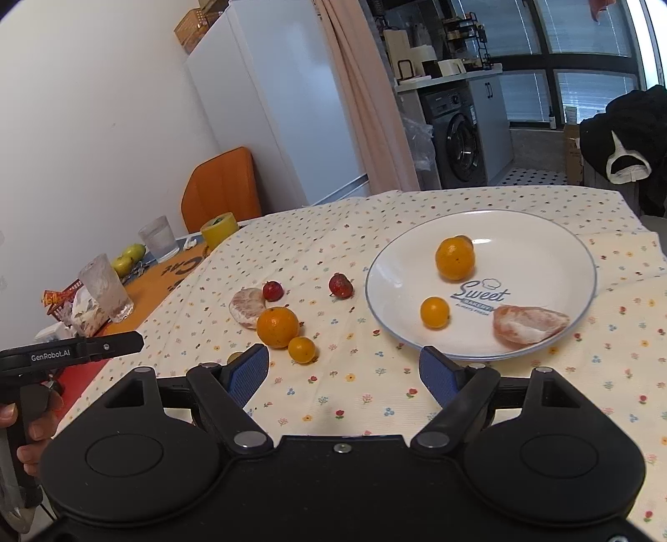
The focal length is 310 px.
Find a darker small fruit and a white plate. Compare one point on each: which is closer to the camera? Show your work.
Darker small fruit: pixel (341, 287), depth ≈ 32.9 cm
White plate: pixel (531, 262), depth ≈ 26.7 cm
Depths: 26.7 < 32.9
Answer: white plate
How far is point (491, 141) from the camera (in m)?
2.00
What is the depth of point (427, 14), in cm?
195.1
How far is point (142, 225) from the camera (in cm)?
118.2
